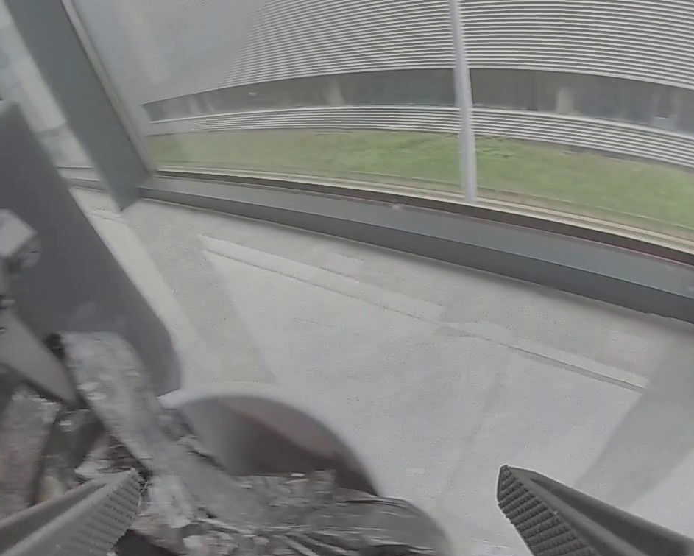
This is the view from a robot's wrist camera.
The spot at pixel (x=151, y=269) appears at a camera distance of 79.7 cm.
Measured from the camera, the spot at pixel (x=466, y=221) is 61.4 cm away.
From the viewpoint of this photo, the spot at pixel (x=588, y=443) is 36.0 cm away.
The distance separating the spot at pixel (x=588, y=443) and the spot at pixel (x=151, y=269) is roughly 85.5 cm.
